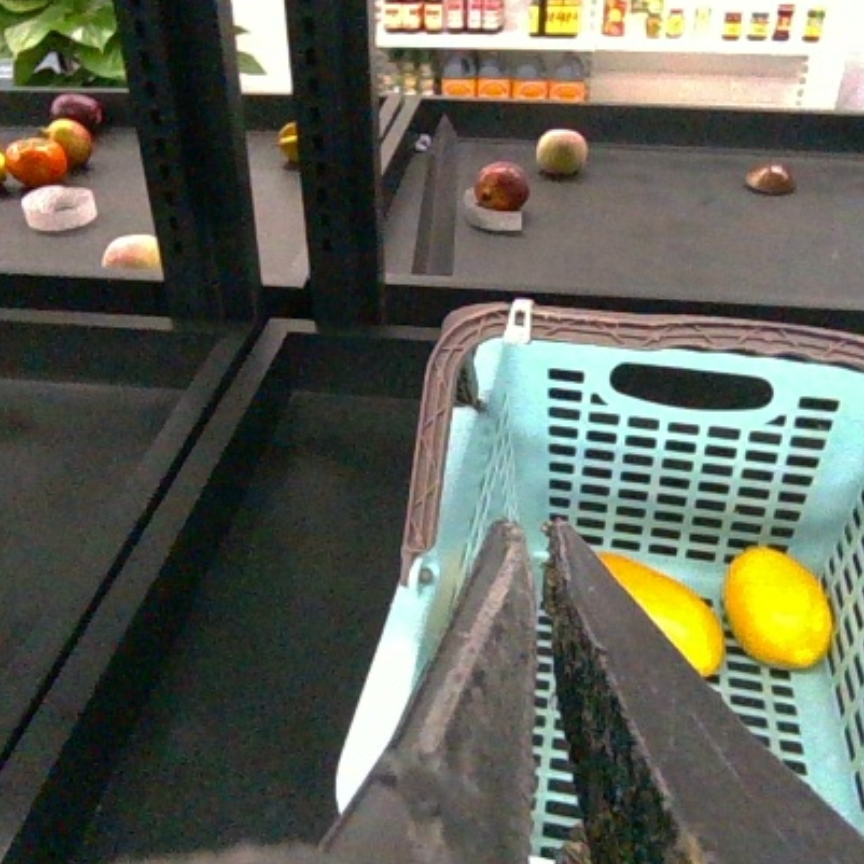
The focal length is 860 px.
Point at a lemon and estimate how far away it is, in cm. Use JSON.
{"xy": [776, 606], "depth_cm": 56.2}
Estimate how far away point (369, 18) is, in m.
0.758
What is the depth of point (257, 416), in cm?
77.9
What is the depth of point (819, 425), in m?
0.571
